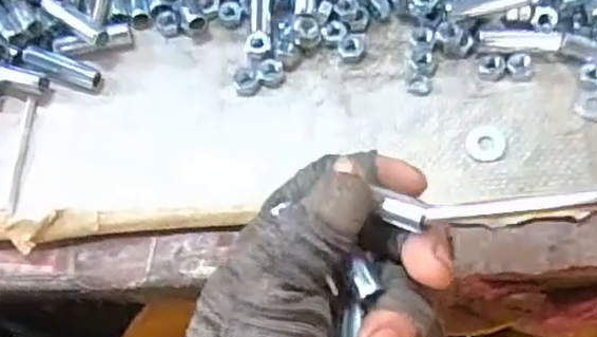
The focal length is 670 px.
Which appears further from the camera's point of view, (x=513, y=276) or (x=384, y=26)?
(x=384, y=26)

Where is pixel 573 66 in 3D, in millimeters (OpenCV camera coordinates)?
(143, -53, 349)

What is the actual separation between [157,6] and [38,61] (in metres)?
0.071

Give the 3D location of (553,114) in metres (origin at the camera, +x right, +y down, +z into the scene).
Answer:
(0.129, -0.027, 0.339)

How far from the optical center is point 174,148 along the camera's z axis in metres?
0.346

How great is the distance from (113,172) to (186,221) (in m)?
0.049

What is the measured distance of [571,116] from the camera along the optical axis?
338 mm

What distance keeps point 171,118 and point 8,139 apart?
0.286ft

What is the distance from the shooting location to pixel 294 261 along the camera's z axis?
24.0 cm

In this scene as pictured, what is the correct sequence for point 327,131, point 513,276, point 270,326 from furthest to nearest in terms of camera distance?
point 327,131 > point 513,276 > point 270,326

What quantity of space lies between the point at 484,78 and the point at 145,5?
19.1 centimetres

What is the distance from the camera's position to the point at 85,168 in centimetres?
34.3

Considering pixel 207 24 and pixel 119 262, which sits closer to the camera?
pixel 119 262

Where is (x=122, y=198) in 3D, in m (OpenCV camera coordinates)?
(-0.087, 0.015, 0.332)

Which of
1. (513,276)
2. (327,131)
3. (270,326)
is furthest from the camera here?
(327,131)

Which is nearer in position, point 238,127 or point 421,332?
point 421,332

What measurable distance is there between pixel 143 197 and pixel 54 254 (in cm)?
5.2

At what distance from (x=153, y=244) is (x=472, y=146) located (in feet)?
0.541

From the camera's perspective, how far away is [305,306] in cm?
24.0

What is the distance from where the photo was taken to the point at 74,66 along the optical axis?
36.3cm

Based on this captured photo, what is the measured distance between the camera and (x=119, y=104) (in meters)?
0.361

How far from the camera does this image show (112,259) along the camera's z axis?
0.329 meters

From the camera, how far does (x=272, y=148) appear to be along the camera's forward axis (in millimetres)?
345
